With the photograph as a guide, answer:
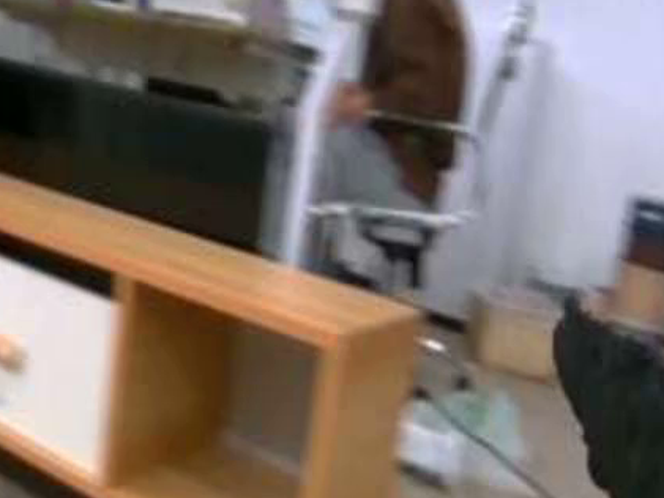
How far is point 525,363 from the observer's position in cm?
292.6

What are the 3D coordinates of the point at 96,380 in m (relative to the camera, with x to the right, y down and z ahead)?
(-0.301, 0.124, 0.941)

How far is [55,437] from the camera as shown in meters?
0.970

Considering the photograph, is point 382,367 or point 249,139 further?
point 249,139

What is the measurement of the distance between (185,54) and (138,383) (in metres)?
1.597

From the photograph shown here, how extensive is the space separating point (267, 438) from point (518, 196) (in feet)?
8.297

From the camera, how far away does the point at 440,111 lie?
2.277 m

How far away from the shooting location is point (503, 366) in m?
2.939

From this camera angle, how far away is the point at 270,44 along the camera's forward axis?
237.6 centimetres

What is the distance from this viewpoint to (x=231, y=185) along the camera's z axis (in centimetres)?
120.2

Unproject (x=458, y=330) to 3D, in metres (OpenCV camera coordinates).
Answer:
(0.517, 0.263, 3.402)

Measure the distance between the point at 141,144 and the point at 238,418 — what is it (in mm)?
388

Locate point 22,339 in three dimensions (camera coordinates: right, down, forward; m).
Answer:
(-0.426, 0.091, 0.997)

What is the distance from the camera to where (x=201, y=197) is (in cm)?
122.4

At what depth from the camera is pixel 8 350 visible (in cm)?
99.7

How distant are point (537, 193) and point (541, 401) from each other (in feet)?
3.795

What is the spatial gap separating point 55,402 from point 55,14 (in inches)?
72.37

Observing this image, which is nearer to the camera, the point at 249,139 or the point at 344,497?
the point at 344,497

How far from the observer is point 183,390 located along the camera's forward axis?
1070mm

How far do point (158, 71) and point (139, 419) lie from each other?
175.1 centimetres
